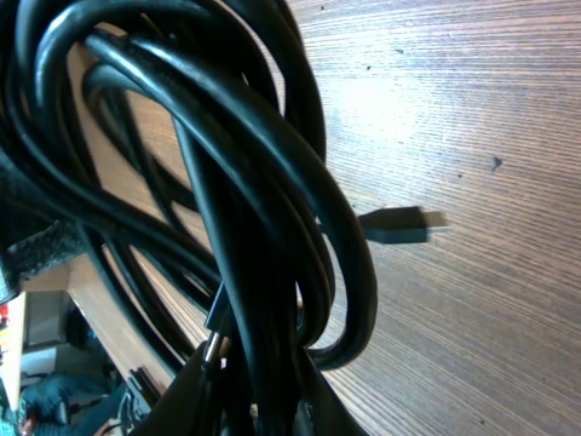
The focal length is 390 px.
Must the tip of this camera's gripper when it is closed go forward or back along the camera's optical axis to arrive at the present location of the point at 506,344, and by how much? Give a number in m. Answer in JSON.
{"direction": "forward", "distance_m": 0.150}

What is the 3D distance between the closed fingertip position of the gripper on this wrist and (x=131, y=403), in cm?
57.1

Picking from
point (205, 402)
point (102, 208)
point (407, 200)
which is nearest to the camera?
point (205, 402)

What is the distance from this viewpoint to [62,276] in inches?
33.59

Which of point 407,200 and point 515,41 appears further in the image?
point 407,200

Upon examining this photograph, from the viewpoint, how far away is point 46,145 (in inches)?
3.56

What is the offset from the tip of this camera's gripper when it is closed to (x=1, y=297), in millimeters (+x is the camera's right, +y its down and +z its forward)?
(-68, -13, 3)

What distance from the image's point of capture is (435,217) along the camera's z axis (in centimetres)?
27.4

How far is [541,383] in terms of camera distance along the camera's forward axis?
0.233m

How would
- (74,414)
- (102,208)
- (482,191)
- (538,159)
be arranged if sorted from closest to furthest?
(102,208) → (538,159) → (482,191) → (74,414)

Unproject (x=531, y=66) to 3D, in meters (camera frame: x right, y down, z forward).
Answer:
(0.137, -0.087, 0.236)

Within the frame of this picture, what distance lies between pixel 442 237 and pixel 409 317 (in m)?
0.062

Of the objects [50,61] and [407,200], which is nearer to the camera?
[50,61]

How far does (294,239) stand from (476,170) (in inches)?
8.42

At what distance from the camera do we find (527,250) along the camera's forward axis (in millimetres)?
237

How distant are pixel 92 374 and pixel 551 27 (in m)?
2.549

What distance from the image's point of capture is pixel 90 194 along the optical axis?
0.315 feet

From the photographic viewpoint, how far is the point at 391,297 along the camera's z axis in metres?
0.296

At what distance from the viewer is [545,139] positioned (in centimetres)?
23.2

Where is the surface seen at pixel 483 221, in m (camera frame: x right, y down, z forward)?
(0.119, 0.002, 0.254)

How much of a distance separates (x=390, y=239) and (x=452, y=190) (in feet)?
0.179

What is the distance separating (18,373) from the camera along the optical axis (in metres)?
1.856

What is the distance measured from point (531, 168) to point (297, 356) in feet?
0.700

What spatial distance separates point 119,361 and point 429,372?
0.561 meters

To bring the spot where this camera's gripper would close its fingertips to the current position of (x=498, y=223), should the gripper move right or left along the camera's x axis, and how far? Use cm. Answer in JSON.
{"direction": "right", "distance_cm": 13.3}

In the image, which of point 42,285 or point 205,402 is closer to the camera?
point 205,402

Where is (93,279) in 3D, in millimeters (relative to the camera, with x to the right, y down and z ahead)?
(-388, 121, 741)
